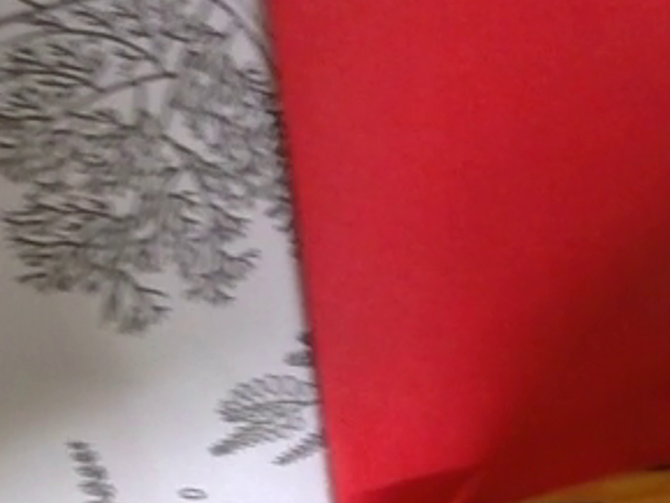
So how far away from us is the paper at pixel (518, 135) in this picture? A rough figure will do. Write numbers in words.
fourteen centimetres
Find the distance between point (272, 311) and the camera. A rough figure will do. Write numbers in words.
thirteen centimetres
is point (390, 281) closer than 30 centimetres to the camera
True or false?
true
Does point (636, 24) sit beyond the 10 centimetres mark from the camera? True or false?
true
Okay, point (140, 82) versus point (564, 207): which one's closer to the camera?
point (140, 82)
What's the length of the vector from the paper at pixel (518, 135) to point (390, 281)? A rough figure will do. Write numbers in words.
three centimetres
